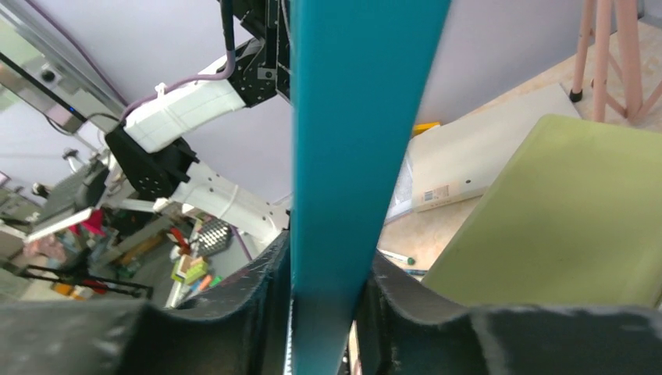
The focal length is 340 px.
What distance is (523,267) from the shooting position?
0.293m

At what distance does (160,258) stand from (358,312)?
3616mm

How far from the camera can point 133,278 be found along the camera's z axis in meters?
3.305

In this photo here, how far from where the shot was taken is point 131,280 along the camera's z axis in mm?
3244

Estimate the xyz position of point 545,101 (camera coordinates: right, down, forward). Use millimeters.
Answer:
(419, -172, 654)

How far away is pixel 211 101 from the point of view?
0.423 meters

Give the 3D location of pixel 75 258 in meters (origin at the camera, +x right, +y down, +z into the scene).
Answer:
(-2.024, 0.540, 2.638)

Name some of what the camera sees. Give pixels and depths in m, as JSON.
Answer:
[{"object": "white binder", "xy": [484, 148], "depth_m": 0.669}]

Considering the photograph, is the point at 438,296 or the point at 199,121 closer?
the point at 438,296

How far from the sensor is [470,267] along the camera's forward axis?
12.54 inches

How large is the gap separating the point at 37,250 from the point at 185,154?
296.2cm

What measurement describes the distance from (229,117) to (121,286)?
2.965m

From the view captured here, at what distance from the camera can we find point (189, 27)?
0.673 m

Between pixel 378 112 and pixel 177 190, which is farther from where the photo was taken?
pixel 177 190

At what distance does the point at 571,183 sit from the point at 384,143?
33.1 centimetres

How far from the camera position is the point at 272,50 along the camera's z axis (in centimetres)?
36.2

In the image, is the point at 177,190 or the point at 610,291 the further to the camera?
the point at 177,190

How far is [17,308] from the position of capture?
1.31 inches
